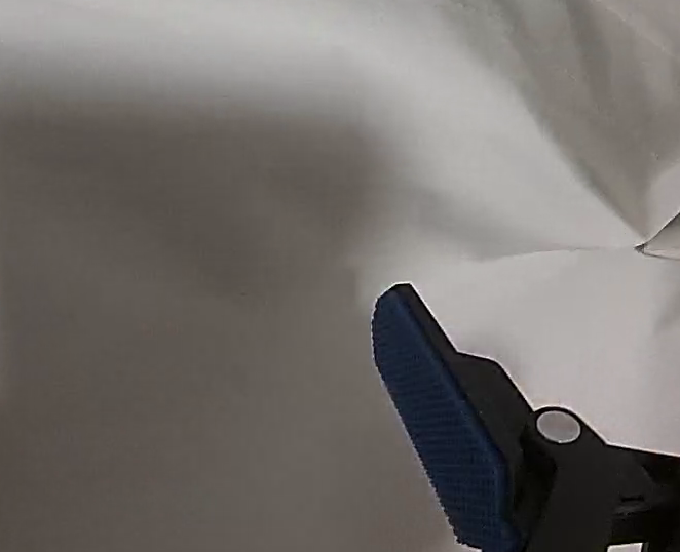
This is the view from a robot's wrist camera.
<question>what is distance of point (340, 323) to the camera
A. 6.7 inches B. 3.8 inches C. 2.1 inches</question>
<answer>A. 6.7 inches</answer>
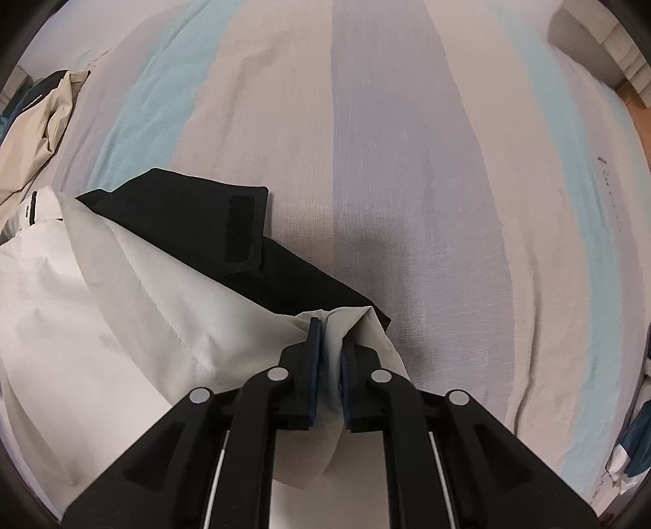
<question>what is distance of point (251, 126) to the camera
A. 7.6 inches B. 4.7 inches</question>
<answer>A. 7.6 inches</answer>
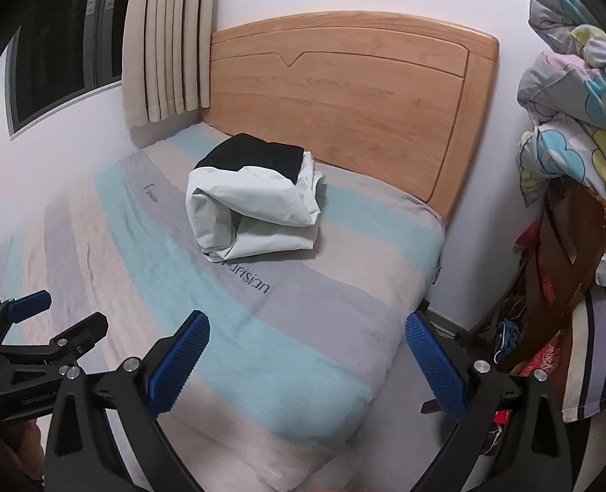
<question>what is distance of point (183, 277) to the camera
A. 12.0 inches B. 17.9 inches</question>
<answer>B. 17.9 inches</answer>
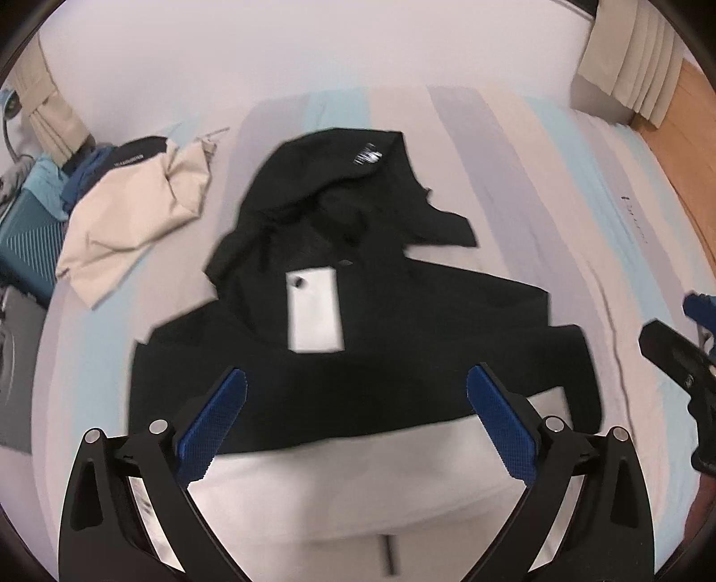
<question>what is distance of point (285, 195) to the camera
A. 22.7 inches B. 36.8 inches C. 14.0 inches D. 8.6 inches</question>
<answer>C. 14.0 inches</answer>
